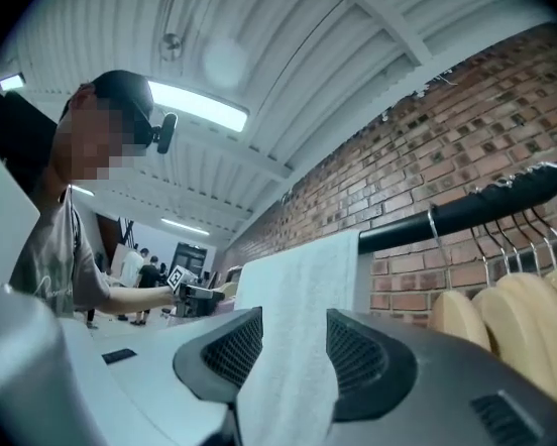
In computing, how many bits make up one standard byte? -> One standard byte is made up of eight bits.
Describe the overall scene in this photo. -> This is a wide-angle, low view inside a large room with a brick wall and a pale ribbed ceiling lit by bright tube lights. A white cloth hangs from a dark rail in front of the gripper, with wooden hangers to the right. On the left, a person in a dark cap holds a handheld device, and other people are in the background.
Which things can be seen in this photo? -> In view are a white towel, a dark rail, wooden hangers with metal hooks, a brick wall, ceiling lights, dark gripper fingers, a person in a cap holding a device, and some people in the background.
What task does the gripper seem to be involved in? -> It seems to be handling a white towel that hangs over a dark rail, either hanging it up or taking it off.
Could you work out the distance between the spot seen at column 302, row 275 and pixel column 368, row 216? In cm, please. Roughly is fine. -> Close to 54cm.
